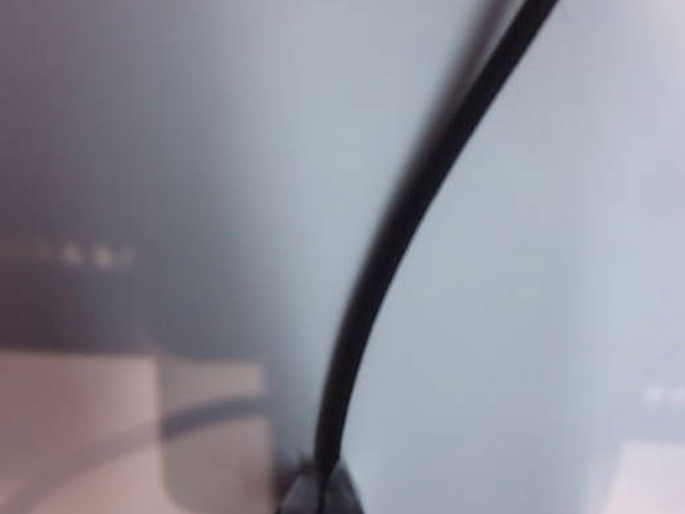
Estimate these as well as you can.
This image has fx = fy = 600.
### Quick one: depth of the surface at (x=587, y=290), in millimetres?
Depth: 90 millimetres.

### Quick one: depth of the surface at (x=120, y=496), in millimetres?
Depth: 107 millimetres.

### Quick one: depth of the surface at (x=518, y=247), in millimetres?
Depth: 88 millimetres.

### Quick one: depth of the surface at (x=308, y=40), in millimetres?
Depth: 80 millimetres.

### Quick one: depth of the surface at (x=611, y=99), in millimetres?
Depth: 80 millimetres.

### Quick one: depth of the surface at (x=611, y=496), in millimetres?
Depth: 103 millimetres.

